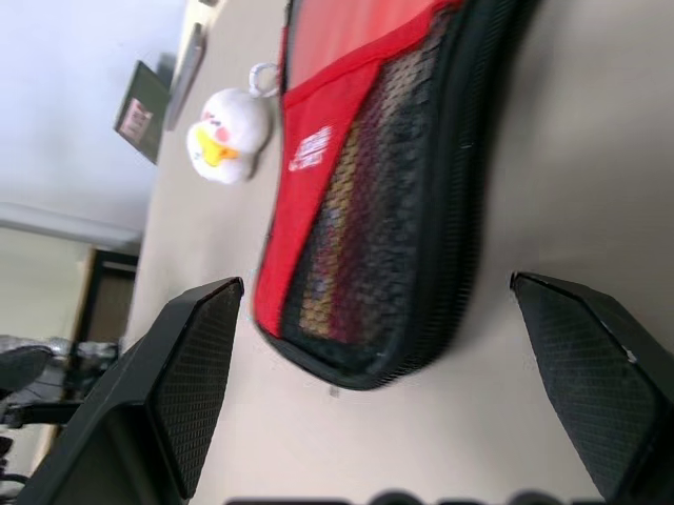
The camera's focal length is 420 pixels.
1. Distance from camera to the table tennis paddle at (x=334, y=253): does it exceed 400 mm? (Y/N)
N
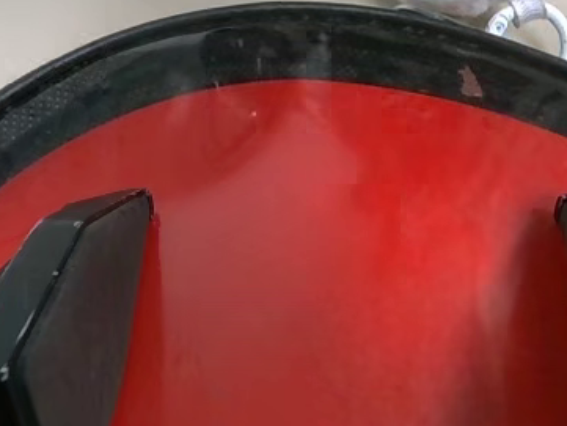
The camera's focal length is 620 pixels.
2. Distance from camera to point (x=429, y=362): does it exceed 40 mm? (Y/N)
Y
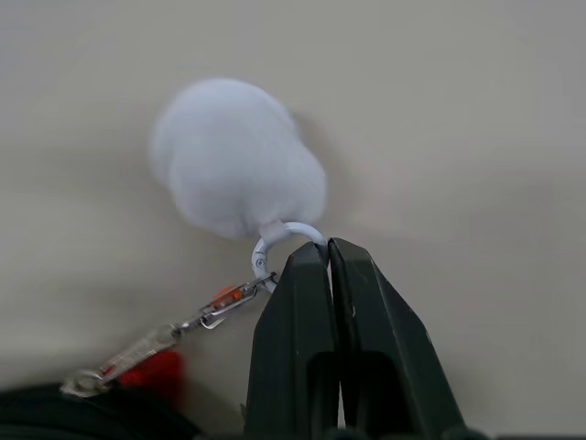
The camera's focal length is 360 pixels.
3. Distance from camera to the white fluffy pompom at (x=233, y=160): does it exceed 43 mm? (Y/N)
Y
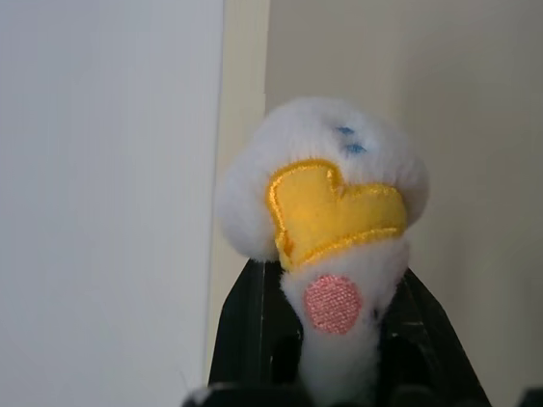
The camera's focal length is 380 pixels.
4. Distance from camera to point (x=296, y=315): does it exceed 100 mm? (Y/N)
N
